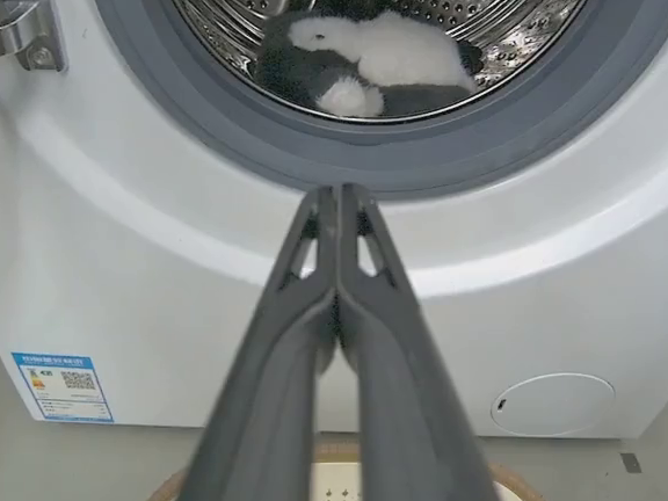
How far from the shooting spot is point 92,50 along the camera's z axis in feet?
1.077

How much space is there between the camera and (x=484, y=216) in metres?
0.409

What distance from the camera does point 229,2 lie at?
40.2cm

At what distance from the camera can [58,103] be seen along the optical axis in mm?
352

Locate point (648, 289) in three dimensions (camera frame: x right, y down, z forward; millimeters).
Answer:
(239, 30, 432)

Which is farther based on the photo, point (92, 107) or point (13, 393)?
point (13, 393)

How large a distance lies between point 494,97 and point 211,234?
23.3 cm

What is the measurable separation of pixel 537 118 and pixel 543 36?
2.67 inches

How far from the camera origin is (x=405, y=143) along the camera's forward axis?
419 millimetres

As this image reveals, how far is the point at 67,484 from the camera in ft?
1.885

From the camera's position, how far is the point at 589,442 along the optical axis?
0.622 metres

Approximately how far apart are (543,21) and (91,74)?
0.301m

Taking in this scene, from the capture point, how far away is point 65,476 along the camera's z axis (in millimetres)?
580

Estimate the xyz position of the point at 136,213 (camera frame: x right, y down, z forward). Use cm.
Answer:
(-14.0, -2.6, 40.1)

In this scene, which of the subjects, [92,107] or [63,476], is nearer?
[92,107]

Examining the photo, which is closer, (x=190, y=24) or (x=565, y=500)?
(x=190, y=24)

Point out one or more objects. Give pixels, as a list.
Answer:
- panda (386, 58)

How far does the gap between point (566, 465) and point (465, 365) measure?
0.200 m
